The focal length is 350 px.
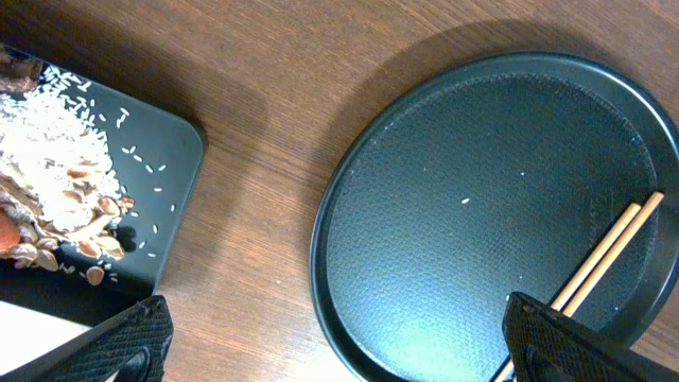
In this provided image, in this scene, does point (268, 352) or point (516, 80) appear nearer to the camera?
point (516, 80)

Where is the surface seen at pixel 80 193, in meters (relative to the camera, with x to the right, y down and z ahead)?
(-0.211, 0.002, 0.276)

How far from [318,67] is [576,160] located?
0.831 feet

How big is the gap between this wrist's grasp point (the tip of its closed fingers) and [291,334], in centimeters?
27.4

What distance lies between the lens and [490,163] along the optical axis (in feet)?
1.028

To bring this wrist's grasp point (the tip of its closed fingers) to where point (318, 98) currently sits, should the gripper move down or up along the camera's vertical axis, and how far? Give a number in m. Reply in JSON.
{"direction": "up", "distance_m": 0.112}

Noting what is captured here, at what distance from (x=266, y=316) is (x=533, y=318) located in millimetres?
293

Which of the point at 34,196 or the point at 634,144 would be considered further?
the point at 634,144

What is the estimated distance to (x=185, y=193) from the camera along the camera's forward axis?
0.293m

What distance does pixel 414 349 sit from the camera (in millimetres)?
358

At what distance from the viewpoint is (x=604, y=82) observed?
293 millimetres

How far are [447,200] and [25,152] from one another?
349 mm

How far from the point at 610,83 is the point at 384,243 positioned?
0.785ft

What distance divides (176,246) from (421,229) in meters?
0.224

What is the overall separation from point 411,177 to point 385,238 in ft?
0.201

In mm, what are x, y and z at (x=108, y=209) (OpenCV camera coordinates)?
(-194, 15, 285)

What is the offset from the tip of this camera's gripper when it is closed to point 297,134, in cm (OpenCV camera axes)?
(-3.6, -8.2, 19.7)

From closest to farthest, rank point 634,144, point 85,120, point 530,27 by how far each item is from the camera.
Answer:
1. point 85,120
2. point 530,27
3. point 634,144

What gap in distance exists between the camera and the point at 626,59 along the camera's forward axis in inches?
11.97

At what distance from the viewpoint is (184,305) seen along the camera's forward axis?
0.322 metres

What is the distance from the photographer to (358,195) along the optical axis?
309mm

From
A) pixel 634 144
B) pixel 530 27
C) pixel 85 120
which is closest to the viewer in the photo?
pixel 85 120

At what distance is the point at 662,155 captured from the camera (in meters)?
0.321

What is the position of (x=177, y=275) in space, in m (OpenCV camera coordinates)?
(-0.150, 0.077, 0.314)

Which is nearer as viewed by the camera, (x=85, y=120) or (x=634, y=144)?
(x=85, y=120)

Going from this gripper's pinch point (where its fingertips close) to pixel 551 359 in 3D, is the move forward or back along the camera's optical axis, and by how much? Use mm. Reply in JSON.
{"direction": "back", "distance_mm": 19}

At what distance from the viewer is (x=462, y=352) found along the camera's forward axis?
1.195ft
